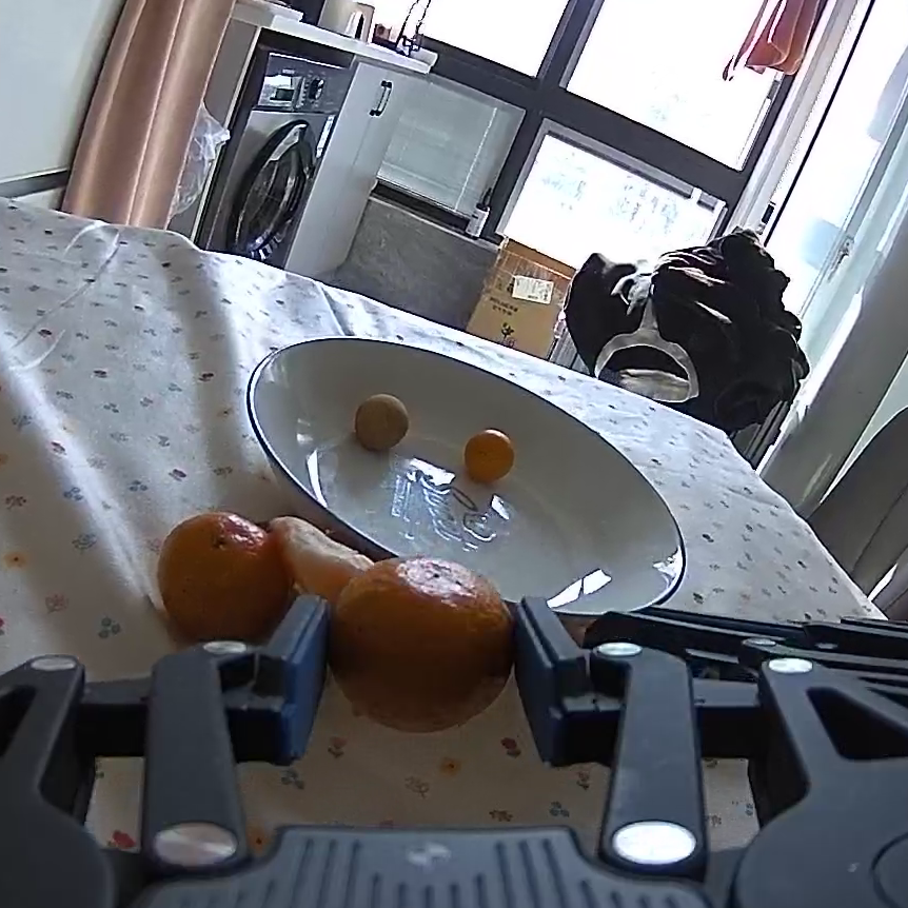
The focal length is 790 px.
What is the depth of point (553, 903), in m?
0.052
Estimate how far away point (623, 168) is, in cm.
276.3
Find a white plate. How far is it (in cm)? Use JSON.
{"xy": [576, 527], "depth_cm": 38.5}
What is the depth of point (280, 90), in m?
1.699
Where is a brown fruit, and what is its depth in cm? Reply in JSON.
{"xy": [423, 636], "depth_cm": 13.0}
